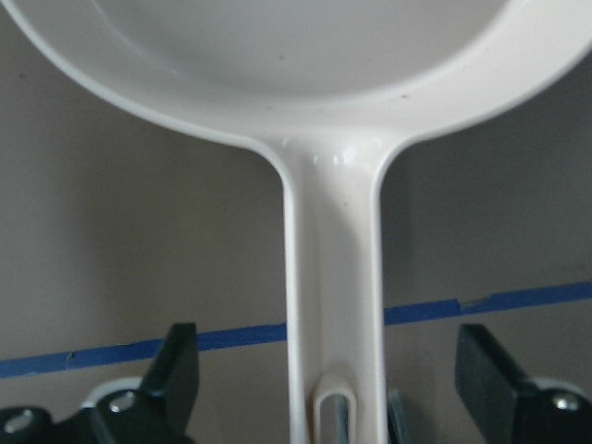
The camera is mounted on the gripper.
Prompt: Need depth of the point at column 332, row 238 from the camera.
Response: 6.1 inches

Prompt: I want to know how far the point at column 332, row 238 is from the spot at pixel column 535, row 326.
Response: 6.0 inches

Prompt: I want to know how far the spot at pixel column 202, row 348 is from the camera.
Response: 9.1 inches

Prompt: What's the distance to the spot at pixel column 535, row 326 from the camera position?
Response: 9.7 inches

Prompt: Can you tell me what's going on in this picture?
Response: A glossy white object with a wide curved top and a long narrow handle-like part with a slot at its end sits between two dark gripper fingers, over a grey surface crossed by a blue line.

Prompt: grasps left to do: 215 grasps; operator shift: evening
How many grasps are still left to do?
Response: There are 215 grasps left to do.

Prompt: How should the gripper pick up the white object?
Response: Close gently around its narrow straight part.

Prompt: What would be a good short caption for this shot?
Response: White handled object between gripper fingers

